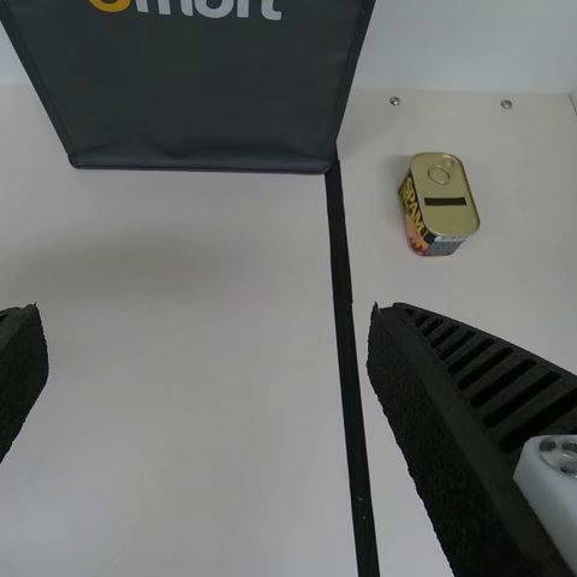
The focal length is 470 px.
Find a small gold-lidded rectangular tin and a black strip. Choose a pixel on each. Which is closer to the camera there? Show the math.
Small gold-lidded rectangular tin: pixel (436, 197), depth ~ 46.6 cm
Black strip: pixel (367, 555), depth ~ 37.5 cm
Compare the depths: 37.5 < 46.6
Answer: black strip
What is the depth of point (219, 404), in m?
0.423
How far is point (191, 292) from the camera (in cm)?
46.7
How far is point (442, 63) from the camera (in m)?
0.554
